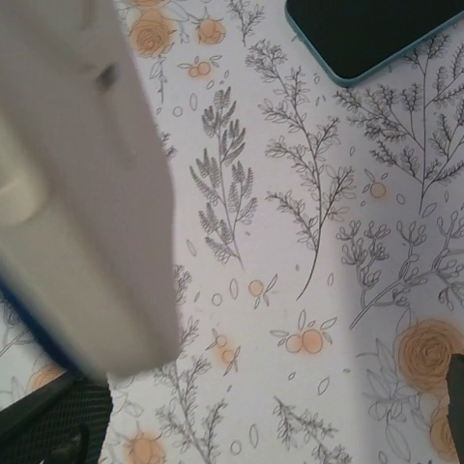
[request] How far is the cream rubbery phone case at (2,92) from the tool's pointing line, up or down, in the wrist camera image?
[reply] 0.067 m up
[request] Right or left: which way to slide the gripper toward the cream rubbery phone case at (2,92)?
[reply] left
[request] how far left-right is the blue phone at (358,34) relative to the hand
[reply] 0.043 m to the right
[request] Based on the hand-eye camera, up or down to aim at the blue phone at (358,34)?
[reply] up
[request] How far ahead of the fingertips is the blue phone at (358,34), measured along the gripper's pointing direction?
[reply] 0.206 m
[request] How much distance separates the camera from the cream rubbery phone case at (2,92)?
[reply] 0.041 m
